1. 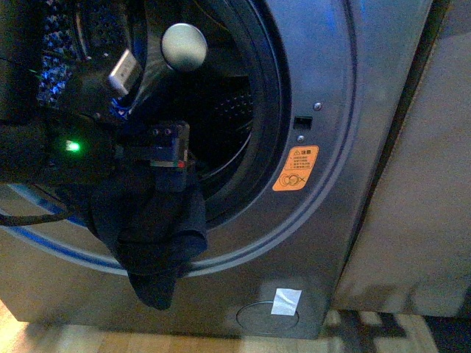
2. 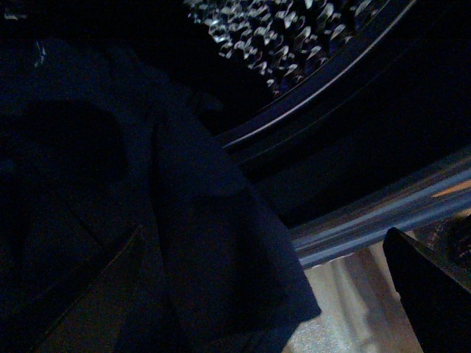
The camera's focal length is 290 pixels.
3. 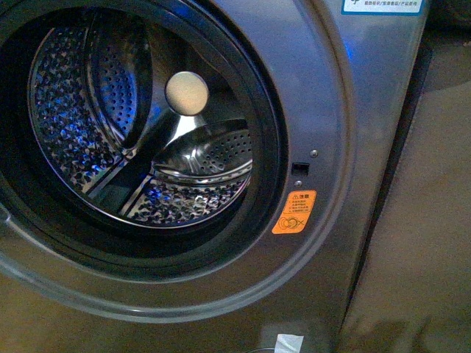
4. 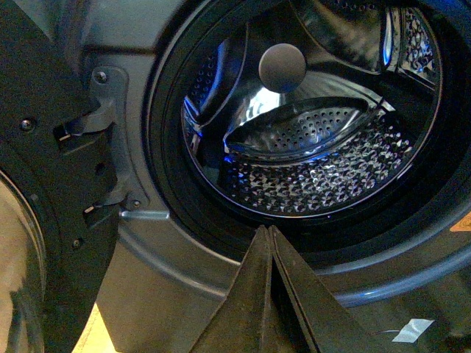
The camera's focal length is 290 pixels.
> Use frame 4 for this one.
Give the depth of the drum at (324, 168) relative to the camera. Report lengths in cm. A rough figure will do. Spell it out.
Seventy-three centimetres.
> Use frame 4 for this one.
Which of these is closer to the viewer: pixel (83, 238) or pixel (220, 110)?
Pixel (83, 238).
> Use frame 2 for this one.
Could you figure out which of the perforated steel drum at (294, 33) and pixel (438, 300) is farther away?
The perforated steel drum at (294, 33).
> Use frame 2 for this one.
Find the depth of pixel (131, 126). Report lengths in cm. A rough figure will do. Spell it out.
Twenty-three centimetres.
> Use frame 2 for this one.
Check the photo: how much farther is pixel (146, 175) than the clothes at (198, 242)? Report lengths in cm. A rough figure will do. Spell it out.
Three centimetres.
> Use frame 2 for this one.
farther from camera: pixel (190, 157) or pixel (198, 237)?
Pixel (190, 157).
